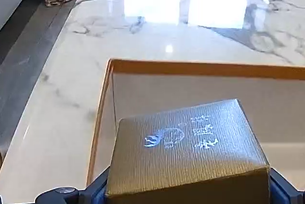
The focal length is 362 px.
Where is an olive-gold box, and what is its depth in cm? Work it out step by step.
Position in the image: (189, 176)
Endpoints: (106, 200), (269, 171)
Size in pixels = sqrt((269 - 106)^2 + (200 - 171)^2) = 166 px
Actual size: about 5.3 cm
Depth = focal length * actual size / size in pixels = 362 * 5.3 / 166 = 11.6 cm
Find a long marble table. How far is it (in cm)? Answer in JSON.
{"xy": [240, 17], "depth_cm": 64.7}
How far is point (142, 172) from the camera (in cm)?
11.8
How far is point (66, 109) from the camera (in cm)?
43.1
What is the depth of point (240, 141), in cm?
12.6
